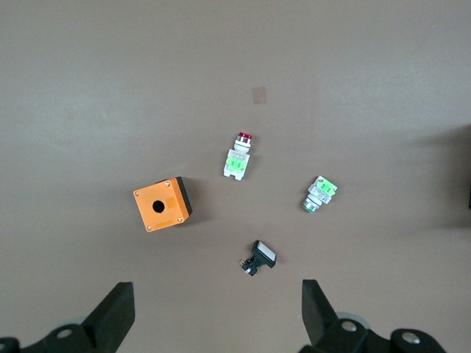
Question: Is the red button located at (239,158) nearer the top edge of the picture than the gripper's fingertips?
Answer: Yes.

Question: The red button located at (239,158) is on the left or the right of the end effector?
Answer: Right, that's it.

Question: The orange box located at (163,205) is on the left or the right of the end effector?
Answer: Left, that's it.

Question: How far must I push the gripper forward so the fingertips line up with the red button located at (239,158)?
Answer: I'd say 34.6 cm.

